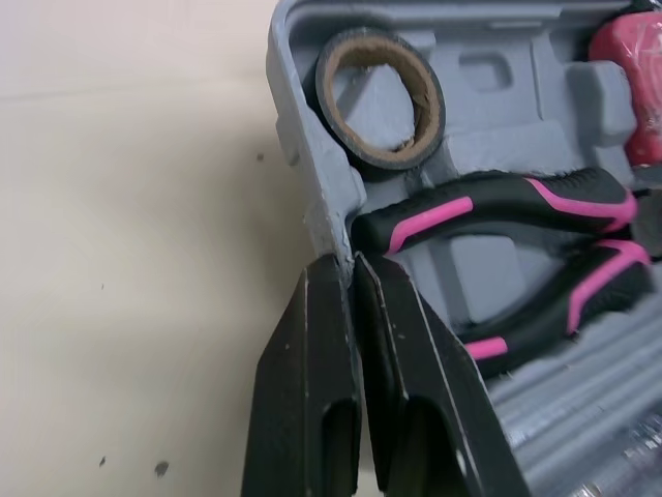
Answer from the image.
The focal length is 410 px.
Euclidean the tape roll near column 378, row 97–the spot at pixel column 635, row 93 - 4.2 in.
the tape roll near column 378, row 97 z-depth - 4.4 in.
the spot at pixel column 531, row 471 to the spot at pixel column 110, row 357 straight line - 4.2 in.
